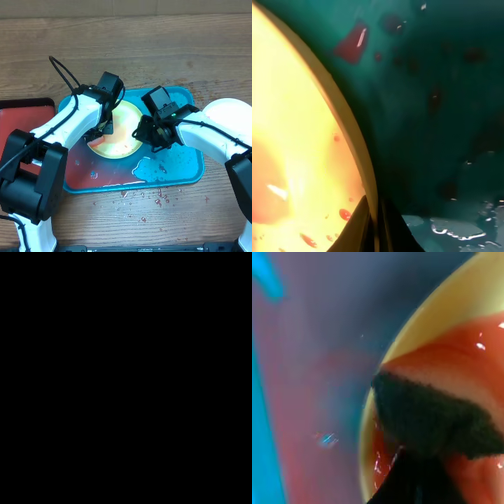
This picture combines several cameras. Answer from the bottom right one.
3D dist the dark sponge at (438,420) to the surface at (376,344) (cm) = 4.2
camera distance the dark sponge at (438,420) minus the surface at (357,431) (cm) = -3.5
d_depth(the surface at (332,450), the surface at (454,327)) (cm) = 4.2
